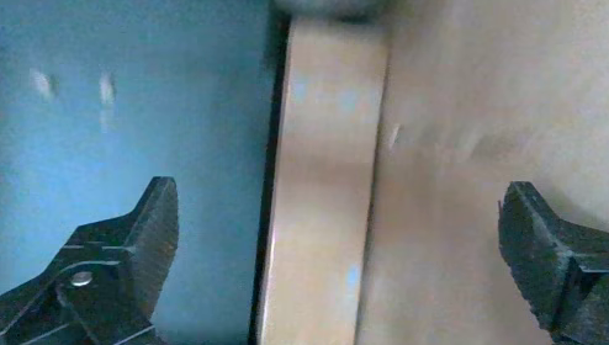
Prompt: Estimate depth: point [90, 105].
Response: 30.5 cm

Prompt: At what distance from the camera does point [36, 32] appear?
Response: 29.1 cm

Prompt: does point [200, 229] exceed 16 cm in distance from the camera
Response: yep

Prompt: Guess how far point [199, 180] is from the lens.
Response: 32.1 cm

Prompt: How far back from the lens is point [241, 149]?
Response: 32.1 cm

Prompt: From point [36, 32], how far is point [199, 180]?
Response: 11.9 cm

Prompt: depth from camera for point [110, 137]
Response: 31.0 cm

